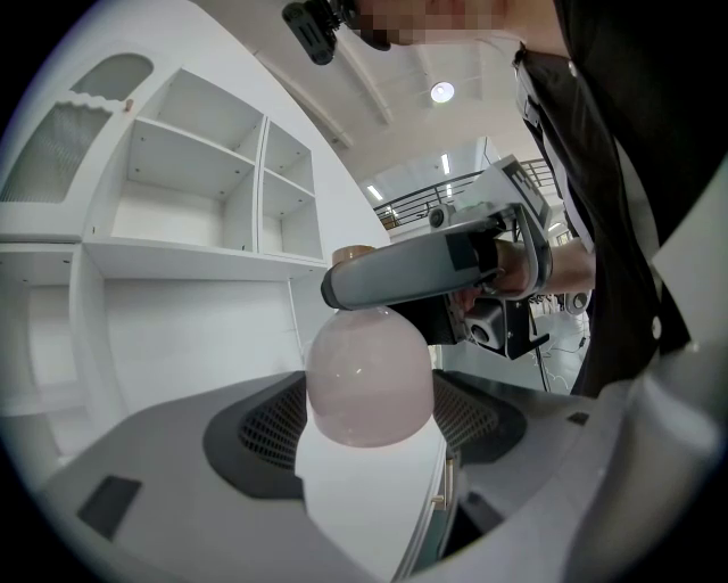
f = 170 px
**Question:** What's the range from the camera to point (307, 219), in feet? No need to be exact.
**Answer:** 2

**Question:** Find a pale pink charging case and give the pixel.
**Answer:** Pale pink charging case not found

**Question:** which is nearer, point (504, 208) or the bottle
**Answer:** bottle

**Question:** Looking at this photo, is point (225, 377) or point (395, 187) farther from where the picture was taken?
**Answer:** point (395, 187)

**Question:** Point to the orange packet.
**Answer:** Not visible

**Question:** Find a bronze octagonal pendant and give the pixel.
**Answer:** Not visible

